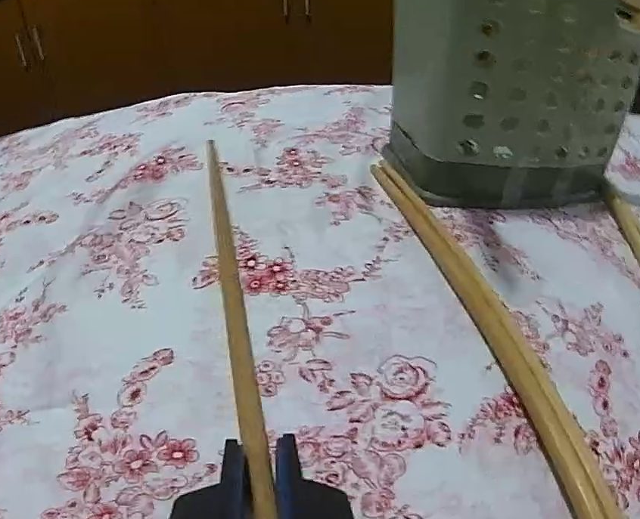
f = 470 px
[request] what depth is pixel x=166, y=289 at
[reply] about 0.17 m
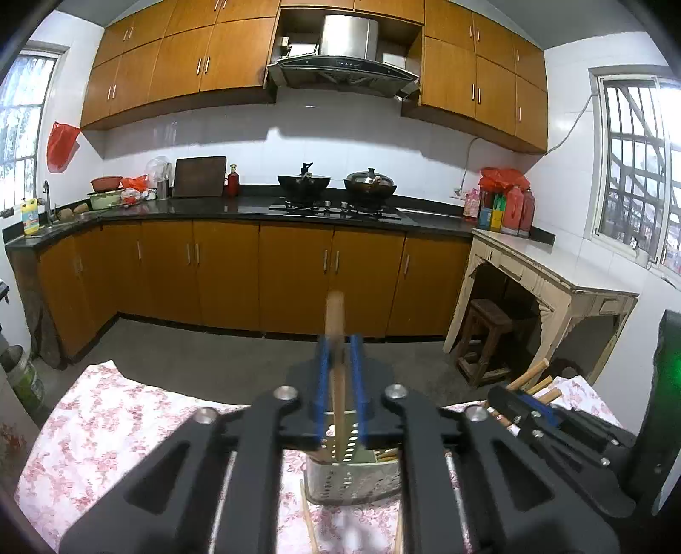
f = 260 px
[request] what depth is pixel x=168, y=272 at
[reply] about 1.30 m
